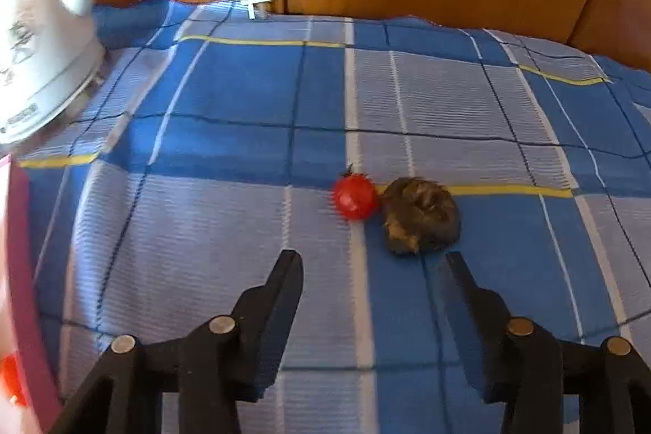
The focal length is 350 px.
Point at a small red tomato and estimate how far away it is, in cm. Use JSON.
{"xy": [355, 196], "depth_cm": 18.6}
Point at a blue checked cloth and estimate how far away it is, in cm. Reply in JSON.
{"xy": [620, 203], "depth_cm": 23.7}
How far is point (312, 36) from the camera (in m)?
0.313
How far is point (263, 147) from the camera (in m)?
0.219
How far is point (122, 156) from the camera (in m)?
0.190
